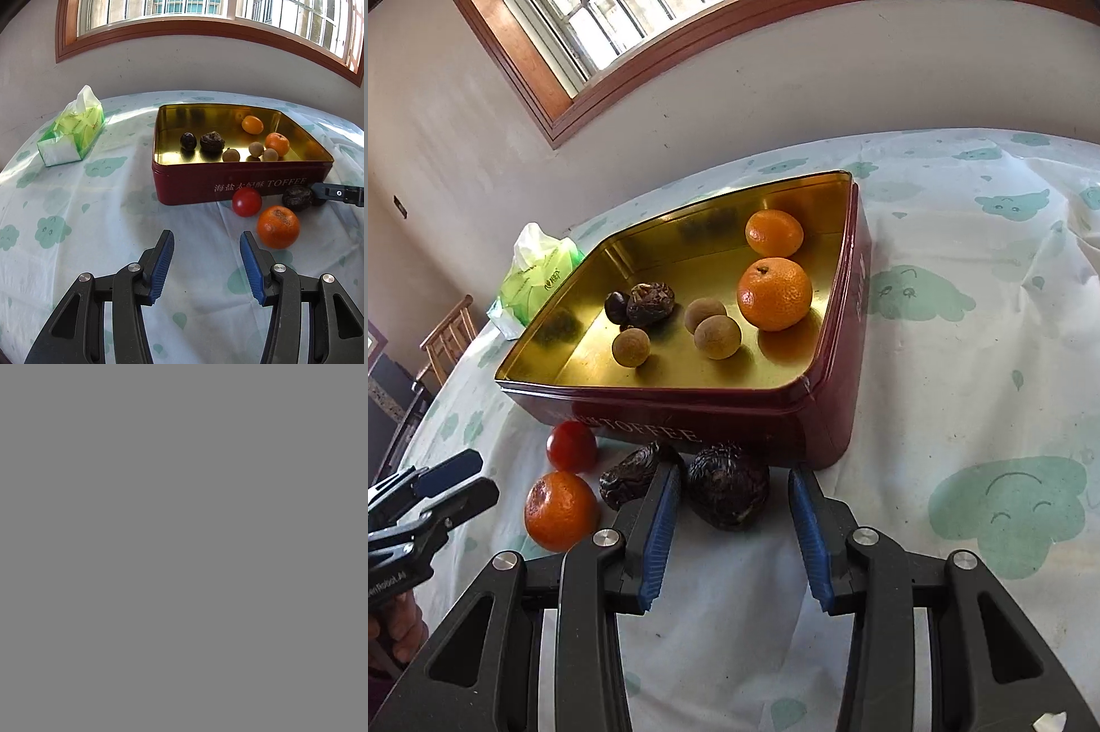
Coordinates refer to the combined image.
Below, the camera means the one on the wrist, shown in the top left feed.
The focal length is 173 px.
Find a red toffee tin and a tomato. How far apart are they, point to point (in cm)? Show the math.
Red toffee tin: at (242, 178), depth ≈ 17.1 cm
Tomato: at (246, 202), depth ≈ 16.2 cm
Offset in the image plane ≈ 2.2 cm
Depth offset = 17.1 - 16.2 = 0.9 cm
Straight-line distance = sqrt(offset in the image plane^2 + depth offset^2) = sqrt(2.2^2 + 0.9^2) = 2.4 cm
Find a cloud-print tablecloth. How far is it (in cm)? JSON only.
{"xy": [66, 209], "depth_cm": 15.7}
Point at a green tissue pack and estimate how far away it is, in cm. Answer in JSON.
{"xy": [71, 131], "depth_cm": 19.6}
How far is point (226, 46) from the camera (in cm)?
48.3
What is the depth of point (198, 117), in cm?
29.1
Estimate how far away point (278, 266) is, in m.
0.077
